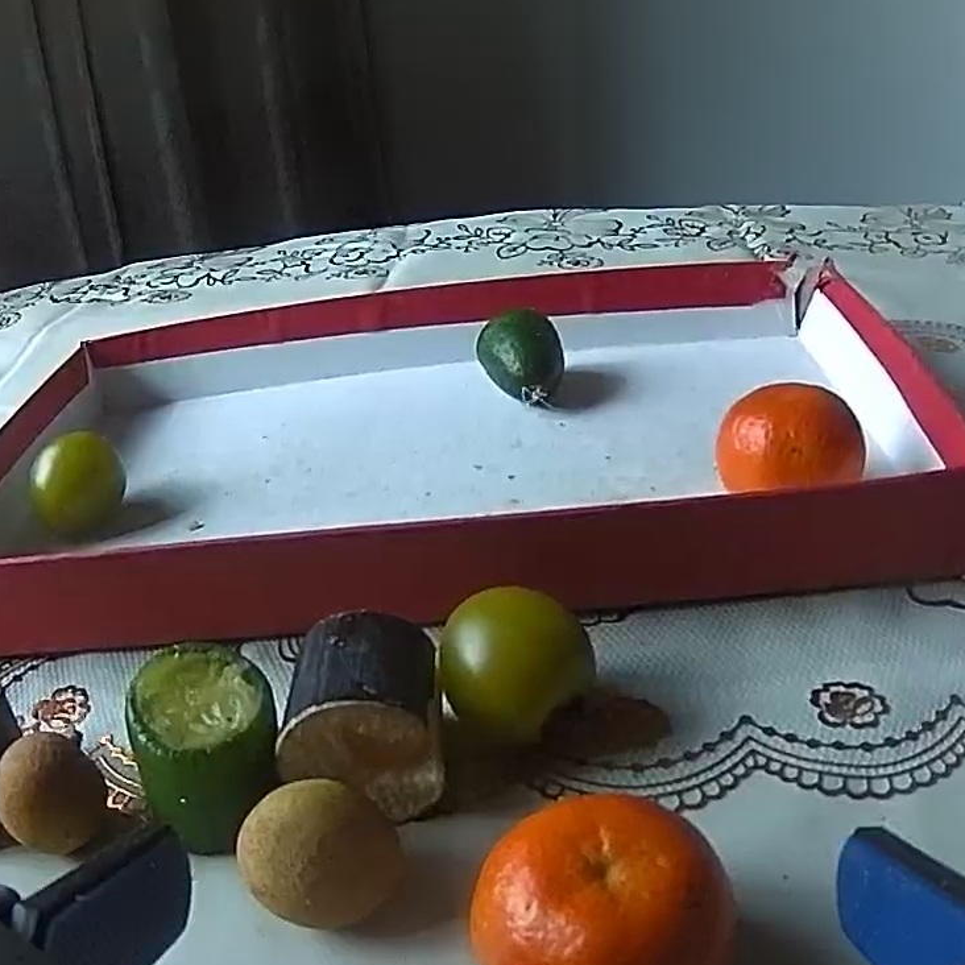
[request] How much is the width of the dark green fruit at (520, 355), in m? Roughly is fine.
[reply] ~0.03 m
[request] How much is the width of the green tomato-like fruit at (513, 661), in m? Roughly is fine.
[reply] ~0.03 m
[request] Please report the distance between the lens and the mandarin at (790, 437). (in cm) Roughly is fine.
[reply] ~26 cm
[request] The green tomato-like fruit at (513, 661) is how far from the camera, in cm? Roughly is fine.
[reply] ~21 cm
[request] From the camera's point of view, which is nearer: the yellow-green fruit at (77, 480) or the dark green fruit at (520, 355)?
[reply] the yellow-green fruit
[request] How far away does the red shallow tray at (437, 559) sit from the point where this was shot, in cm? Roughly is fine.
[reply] ~24 cm
